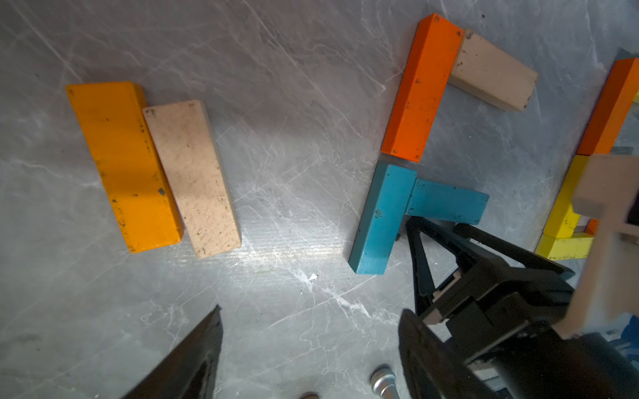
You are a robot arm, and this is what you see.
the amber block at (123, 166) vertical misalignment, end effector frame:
Up: 4.7 cm
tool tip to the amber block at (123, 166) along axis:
5.3 cm
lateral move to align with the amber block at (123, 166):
Left: 10.2 cm
